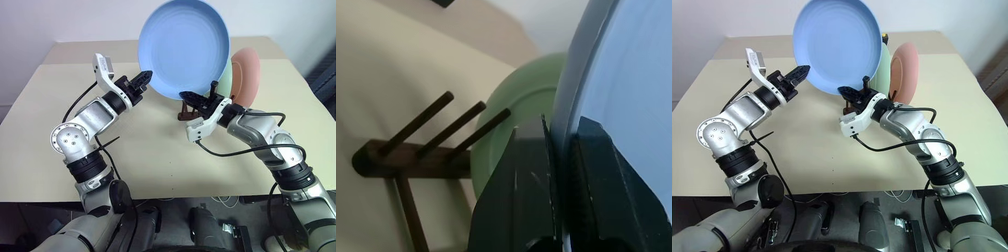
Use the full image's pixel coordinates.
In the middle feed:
Which is at less depth: pixel [580, 148] or the wooden dish rack seen at [423, 173]? pixel [580, 148]
What's the distance from my viewpoint to pixel [627, 165], in centimeters? 7.3 cm
What distance is pixel [377, 61] from the camera at, in centimeters? 37.8 cm
